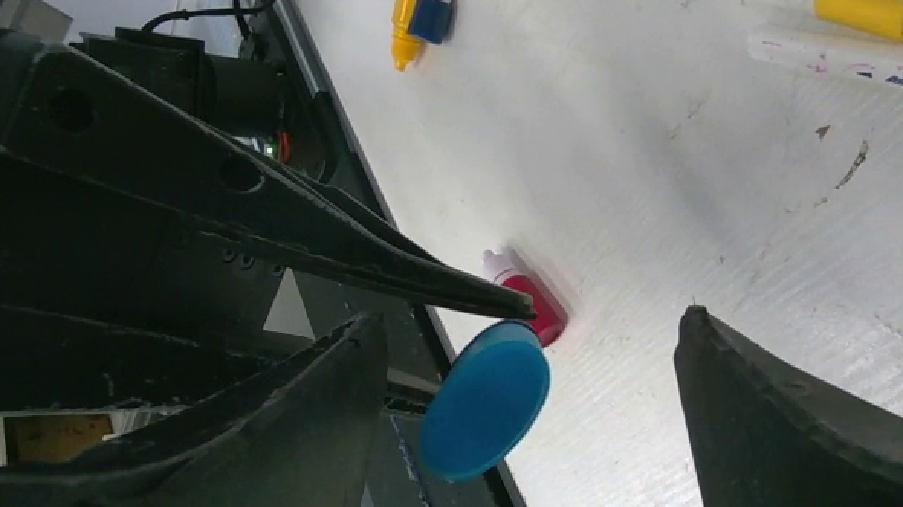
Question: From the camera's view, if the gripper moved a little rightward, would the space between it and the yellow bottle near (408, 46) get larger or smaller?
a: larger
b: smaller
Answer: a

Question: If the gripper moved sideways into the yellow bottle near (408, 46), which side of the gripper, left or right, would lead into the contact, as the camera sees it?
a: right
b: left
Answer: b

